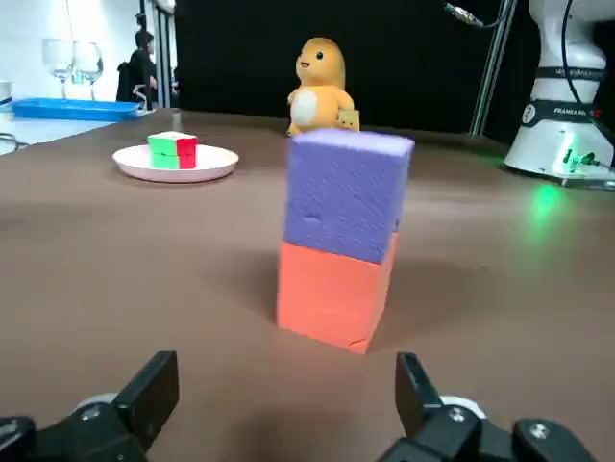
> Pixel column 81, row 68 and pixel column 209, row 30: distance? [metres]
roughly 0.421m
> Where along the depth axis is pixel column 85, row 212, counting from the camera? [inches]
roughly 15.8in
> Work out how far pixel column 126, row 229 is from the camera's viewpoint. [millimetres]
roughly 370mm
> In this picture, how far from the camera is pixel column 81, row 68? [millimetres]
roughly 1123mm
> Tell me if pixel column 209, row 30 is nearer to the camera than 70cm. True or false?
false
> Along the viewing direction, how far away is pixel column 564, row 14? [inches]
roughly 27.0in
